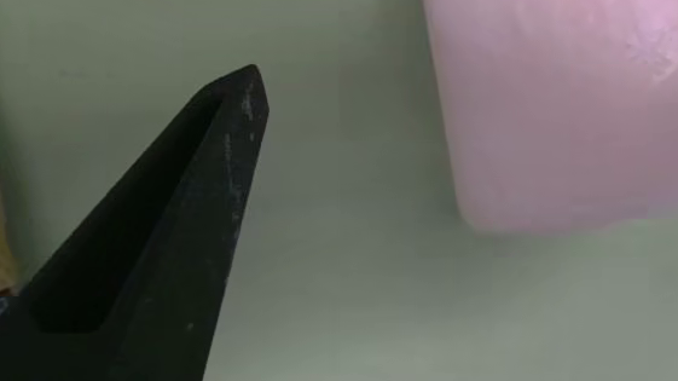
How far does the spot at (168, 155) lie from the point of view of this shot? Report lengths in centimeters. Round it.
About 10 centimeters
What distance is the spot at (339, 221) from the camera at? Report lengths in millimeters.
About 174 millimeters
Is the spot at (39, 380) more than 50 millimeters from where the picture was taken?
Yes
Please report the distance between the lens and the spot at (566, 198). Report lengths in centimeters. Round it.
About 14 centimeters
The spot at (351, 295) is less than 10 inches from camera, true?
Yes
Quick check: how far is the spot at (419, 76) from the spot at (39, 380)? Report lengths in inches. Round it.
About 4 inches
